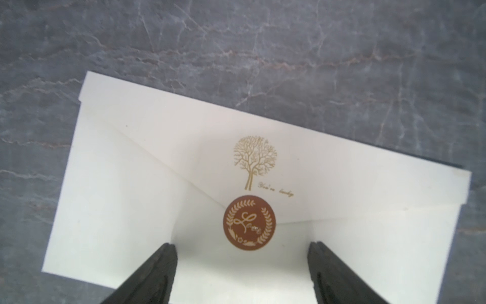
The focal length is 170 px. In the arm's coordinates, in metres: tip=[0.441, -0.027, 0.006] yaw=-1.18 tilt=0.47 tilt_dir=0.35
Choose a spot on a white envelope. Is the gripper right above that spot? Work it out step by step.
White envelope: pixel (157, 170)
Going straight down, the gripper lands at: (241, 249)
Gap right in the picture: about -0.047 m
Gap up in the picture: about 0.042 m
Picture right, in the arm's axes = (cos(yaw), sin(yaw)) = (cos(-1.18), sin(-1.18)) = (0.381, -0.925)
Picture up, in the arm's axes = (-sin(yaw), cos(yaw)) = (0.925, 0.381)
Move = gap right * picture right + gap up * picture up = -0.047 * (0.381, -0.925) + 0.042 * (0.925, 0.381) = (0.021, 0.059) m
New position = tip + move = (0.441, -0.027) + (0.021, 0.059) = (0.462, 0.032) m
Length of the move = sqrt(0.021^2 + 0.059^2) = 0.063 m
Lined up (within 0.02 m)? 0.063 >= 0.02, so no
